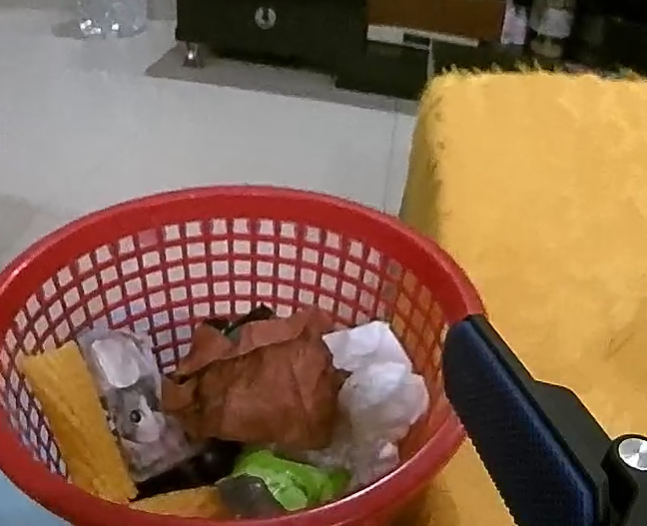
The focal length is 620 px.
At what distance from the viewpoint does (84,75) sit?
1.503 metres

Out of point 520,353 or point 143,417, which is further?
point 520,353

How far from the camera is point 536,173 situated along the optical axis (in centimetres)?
49.4

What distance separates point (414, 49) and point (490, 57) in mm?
227

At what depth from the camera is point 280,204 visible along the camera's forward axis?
31.8 cm

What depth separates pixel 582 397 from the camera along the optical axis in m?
0.307

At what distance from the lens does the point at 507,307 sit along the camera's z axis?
14.15 inches

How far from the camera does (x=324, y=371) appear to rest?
0.277 meters

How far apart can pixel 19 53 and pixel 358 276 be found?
5.621 feet

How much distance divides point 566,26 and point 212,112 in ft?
3.242

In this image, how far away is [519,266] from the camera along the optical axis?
392 millimetres

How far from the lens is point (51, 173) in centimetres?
113.5

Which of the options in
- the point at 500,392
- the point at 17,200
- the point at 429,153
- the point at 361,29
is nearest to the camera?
the point at 500,392

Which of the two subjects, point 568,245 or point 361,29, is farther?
point 361,29

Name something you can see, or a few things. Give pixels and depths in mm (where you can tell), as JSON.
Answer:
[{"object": "clear plastic packet", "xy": [128, 394]}, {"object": "crumpled brown paper wrapper", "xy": [263, 373], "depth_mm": 274}, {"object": "red mesh wastebasket", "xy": [214, 389]}, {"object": "green scrap", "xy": [282, 478], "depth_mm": 240}]

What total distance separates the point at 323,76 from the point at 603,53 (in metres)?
0.750

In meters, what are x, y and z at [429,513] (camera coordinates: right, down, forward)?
(0.049, 0.108, 0.249)

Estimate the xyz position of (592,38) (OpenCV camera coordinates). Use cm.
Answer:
(70.6, -52.3, 138.9)
